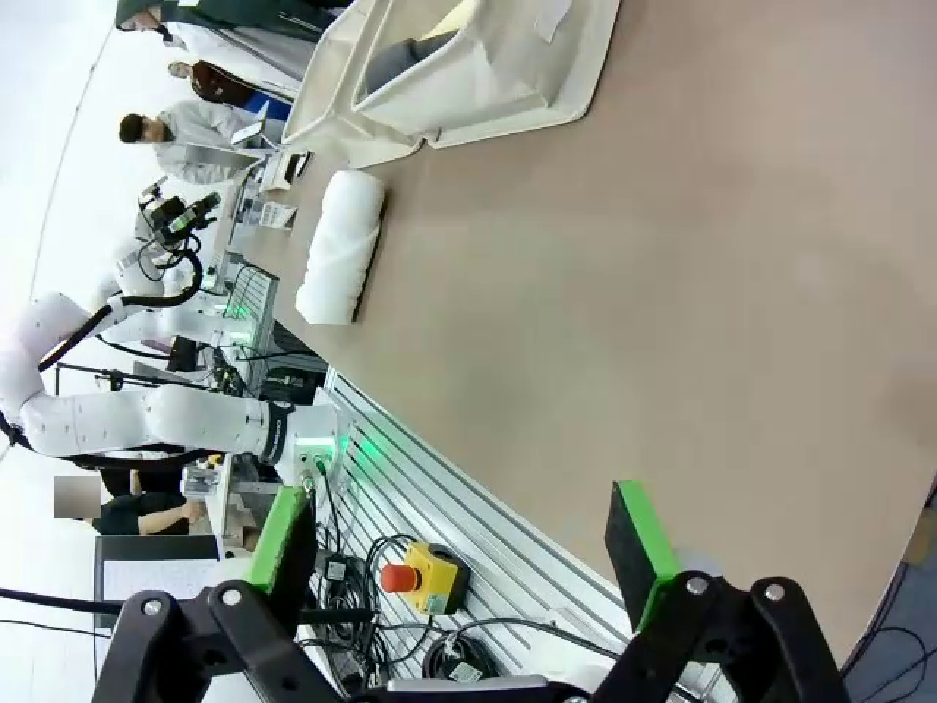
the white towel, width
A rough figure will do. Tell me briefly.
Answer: I'd put it at 85 millimeters.
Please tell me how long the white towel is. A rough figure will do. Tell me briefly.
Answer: Around 209 millimeters long.
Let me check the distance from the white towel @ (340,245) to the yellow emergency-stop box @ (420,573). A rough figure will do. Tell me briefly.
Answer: About 440 millimeters.
